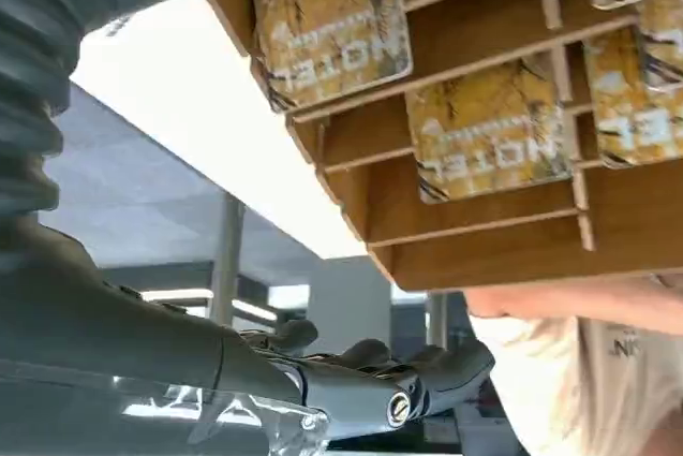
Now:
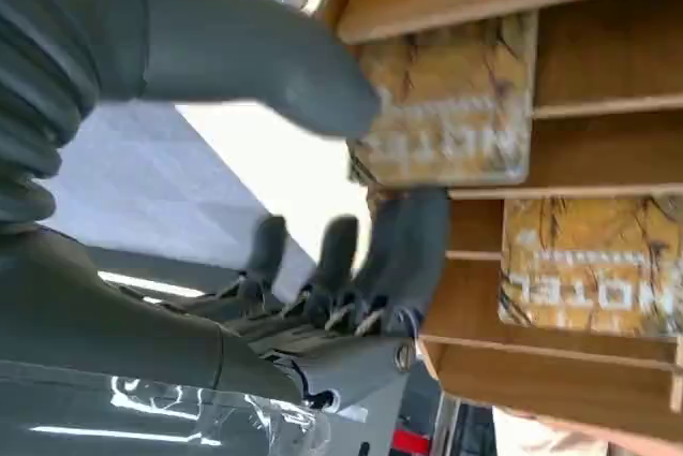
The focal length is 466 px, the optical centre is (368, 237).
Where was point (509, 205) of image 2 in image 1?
[410, 101]
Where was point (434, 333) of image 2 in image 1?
[382, 239]
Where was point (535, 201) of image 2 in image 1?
[430, 92]
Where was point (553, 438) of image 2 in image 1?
[527, 329]
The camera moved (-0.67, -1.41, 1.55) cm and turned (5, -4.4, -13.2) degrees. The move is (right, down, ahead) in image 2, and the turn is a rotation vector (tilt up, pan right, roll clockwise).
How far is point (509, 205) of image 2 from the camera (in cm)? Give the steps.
Same point in image 1: (410, 101)
Lens distortion: small
Corrected for the turn = (410, 101) rotated by (-5, 4.4, 13.2) degrees = (470, 159)
Shift in y = 159 - 205 = -46 px
Pixels from centre = 159 - 237 = -78 px
Depth = (focal length * move down - pixels from centre * move ahead) / shift = (466 * (-1.41) - (-78) * 1.55) / (-46) = (-657.06 - (-120.9)) / (-46) = -536.16 / (-46) = 11.7 cm
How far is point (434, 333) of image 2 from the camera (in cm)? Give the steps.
Same point in image 1: (382, 239)
Lens distortion: small
Corrected for the turn = (382, 239) rotated by (-5, 4.4, 13.2) degrees = (412, 287)
Shift in y = 287 - 333 = -46 px
Pixels from centre = 287 - 237 = 50 px
Depth = (focal length * move down - pixels from centre * move ahead) / shift = (466 * (-1.41) - 50 * 1.55) / (-46) = (-657.06 - 77.5) / (-46) = -734.56 / (-46) = 16.0 cm
